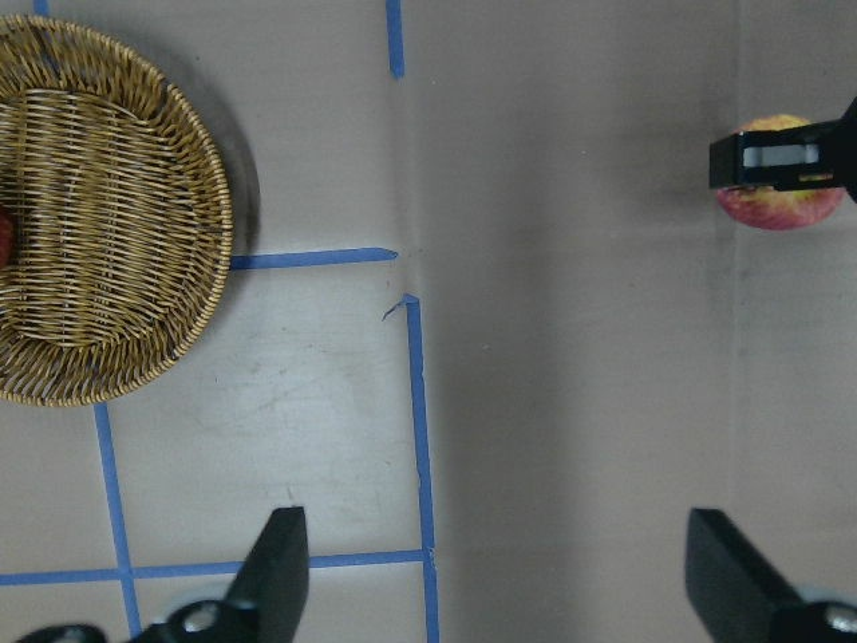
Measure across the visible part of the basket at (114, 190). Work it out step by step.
Actual size ≈ 22.6 cm
Edge pixels: (115, 40), (115, 395)
Apparent size = 395 - 40 = 355 px
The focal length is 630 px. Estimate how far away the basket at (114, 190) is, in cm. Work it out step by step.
Distance = focal length · actual size / apparent size = 630 · 22.6 / 355 = 40.1 cm
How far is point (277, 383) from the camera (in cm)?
46.5
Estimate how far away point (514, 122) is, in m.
0.434
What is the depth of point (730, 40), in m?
0.426
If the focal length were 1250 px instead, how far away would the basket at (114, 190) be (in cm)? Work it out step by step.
Distance = focal length · actual size / apparent size = 1250 · 22.6 / 355 = 79.6 cm
